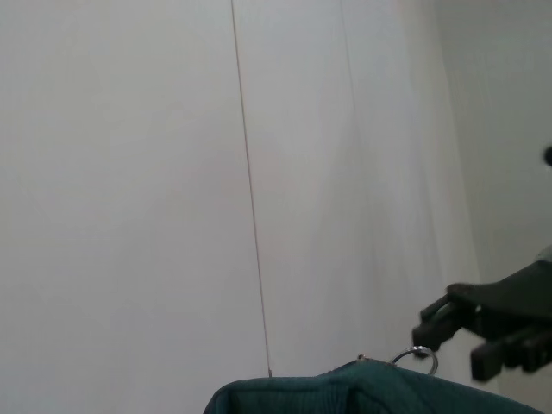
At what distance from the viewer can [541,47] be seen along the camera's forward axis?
1564 mm

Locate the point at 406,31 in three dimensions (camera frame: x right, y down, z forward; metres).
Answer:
(0.361, -0.472, 1.403)

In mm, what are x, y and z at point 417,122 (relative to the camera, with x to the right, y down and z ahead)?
(375, -220, 1340)

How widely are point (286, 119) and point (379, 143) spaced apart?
361 millimetres

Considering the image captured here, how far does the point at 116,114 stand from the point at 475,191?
4.430 ft

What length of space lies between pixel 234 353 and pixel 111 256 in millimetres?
201

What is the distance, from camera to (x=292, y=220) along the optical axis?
771 mm

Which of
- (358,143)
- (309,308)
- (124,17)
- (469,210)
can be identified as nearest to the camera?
(124,17)

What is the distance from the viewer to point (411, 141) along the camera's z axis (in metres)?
1.273

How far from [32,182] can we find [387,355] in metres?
0.713

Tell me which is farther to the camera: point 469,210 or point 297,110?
point 469,210

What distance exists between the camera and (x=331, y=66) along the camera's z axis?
0.974 meters

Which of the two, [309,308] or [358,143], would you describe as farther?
[358,143]

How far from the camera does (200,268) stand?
1.950ft

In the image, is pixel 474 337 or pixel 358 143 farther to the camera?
pixel 474 337

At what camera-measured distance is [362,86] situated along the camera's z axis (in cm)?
107.9

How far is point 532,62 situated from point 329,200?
1.063m

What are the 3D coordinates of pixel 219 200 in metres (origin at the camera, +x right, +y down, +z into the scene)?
(-0.062, -0.011, 0.642)

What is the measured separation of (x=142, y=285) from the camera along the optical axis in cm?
52.4

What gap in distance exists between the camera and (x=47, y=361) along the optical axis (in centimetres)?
43.1

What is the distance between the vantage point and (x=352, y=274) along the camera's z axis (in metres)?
0.895

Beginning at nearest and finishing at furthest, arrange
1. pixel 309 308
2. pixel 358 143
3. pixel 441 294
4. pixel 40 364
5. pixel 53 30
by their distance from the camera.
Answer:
pixel 40 364, pixel 53 30, pixel 309 308, pixel 358 143, pixel 441 294

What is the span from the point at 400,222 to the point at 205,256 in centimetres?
62.1
